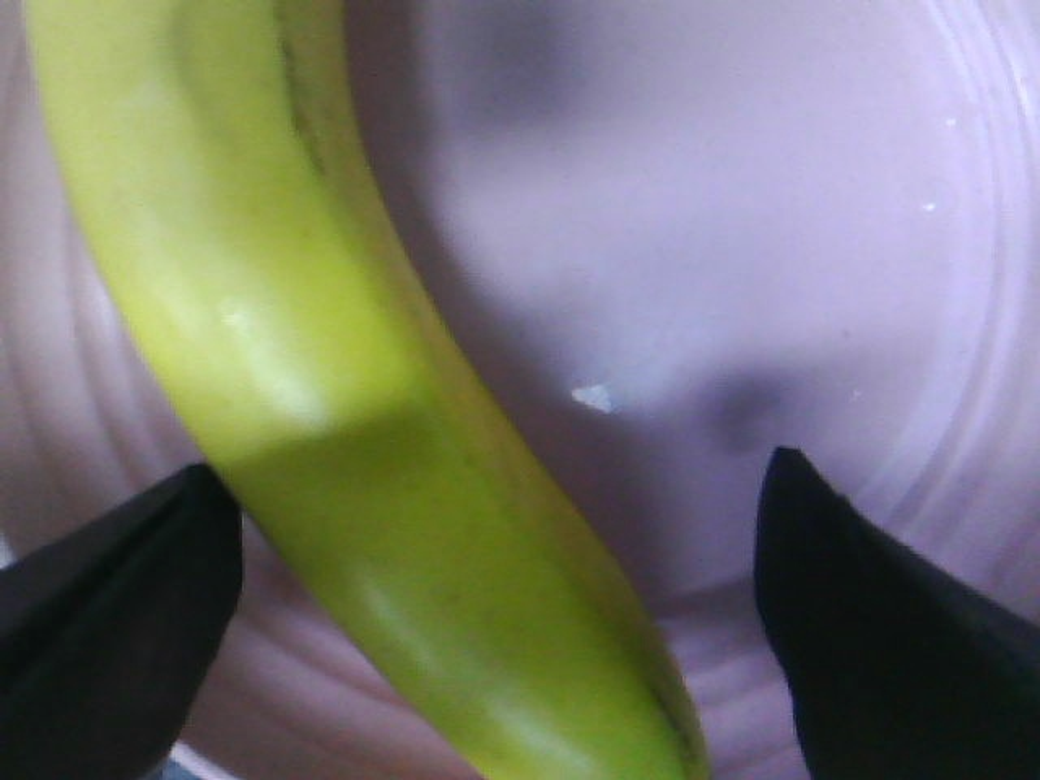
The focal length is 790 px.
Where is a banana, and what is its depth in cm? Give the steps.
Pixel: (290, 333)
Opposite edges: (213, 465), (454, 344)
Apparent size = √((454 - 213)² + (465 - 344)²) = 270 px
True size ≈ 3.4 cm
Distance = focal length × true size / apparent size = 790 × 3.4 / 270 = 9.9 cm
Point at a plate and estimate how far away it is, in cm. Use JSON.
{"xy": [712, 231], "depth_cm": 14.1}
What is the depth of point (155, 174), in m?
0.093
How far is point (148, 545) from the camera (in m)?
0.080
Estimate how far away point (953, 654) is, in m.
0.070
